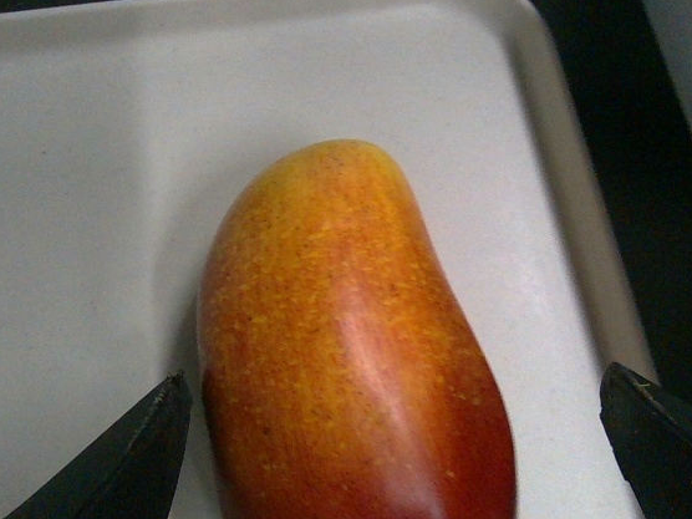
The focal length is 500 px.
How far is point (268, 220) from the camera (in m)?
0.10
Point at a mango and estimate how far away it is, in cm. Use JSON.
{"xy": [349, 383], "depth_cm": 8.5}
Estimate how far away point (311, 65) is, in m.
0.16
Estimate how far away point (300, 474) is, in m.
0.08
